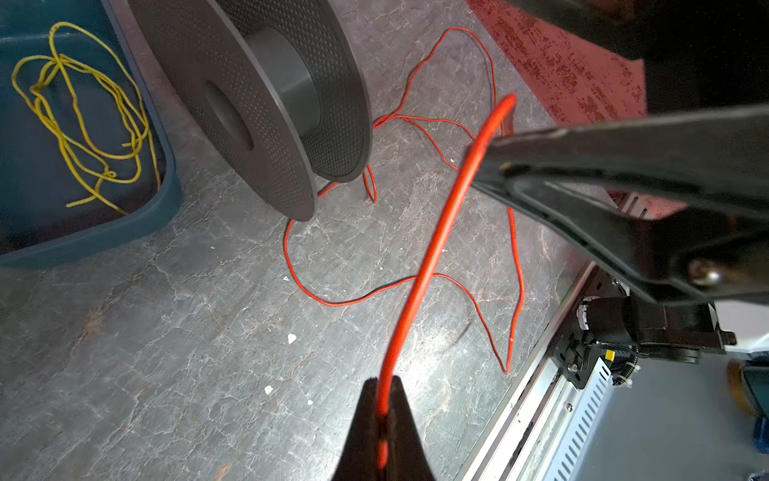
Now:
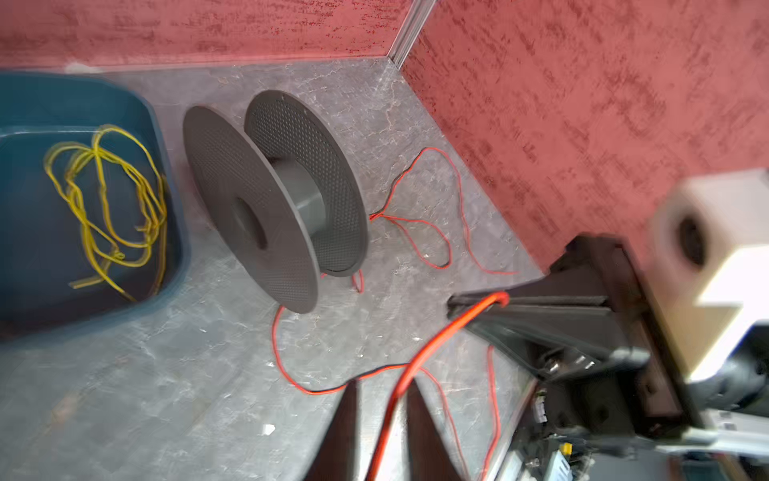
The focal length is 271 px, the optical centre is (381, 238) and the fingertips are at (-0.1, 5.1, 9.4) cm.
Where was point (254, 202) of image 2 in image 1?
[226, 86]
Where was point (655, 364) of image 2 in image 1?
out of view
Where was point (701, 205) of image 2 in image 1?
out of view
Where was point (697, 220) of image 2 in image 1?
out of view
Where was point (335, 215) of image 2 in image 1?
[331, 105]
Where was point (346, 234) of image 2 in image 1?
[346, 127]
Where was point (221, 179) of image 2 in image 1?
[186, 61]
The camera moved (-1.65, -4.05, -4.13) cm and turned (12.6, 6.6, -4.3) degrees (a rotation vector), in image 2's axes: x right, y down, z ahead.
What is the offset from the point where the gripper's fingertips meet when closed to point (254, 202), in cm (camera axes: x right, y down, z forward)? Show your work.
Match in image 1: (226, 86)
Lens distortion: small
Without the rotation = (226, 86) rotated by (-12.6, -6.6, 4.3) degrees = (209, 138)
Parallax in y = 138 - 202 = -64 px
Pixels from centre = 138 - 238 = -100 px
Depth = (focal length * move down - pixels from centre * move ahead) / parallax = (271 * (-4.05) - (-100) * (-4.13)) / (-64) = (-1097.55 - 413) / (-64) = -1510.55 / (-64) = 23.6 cm
Right of the camera: about -11.1 cm
Down from the camera: about -2.9 cm
Offset = (right, down, depth) - fingertips = (-11.1, -2.9, 23.6) - (-0.1, 5.1, 9.4) = (-11.0, -8.0, 14.2) cm
If I closed now, would that point be between the fingertips? no
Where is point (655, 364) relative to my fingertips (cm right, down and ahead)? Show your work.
Match in image 1: out of view, so can't triangulate
Estimated depth: about 12.8 cm
Right of the camera: about 13.0 cm
Down from the camera: about 5.6 cm
Offset = (right, down, depth) - fingertips = (13.0, 5.6, 12.8) - (-0.1, 5.1, 9.4) = (13.1, 0.5, 3.4) cm
If I closed now, would that point be between the fingertips? no
